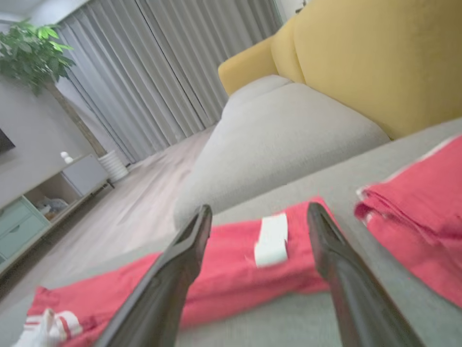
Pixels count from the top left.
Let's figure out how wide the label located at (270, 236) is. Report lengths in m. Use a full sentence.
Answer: A gripper closing on the label located at (270, 236) needs an opening of about 0.026 meters.
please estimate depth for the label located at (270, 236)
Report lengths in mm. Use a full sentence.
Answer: The label located at (270, 236) has a depth from the camera of 210 millimeters.
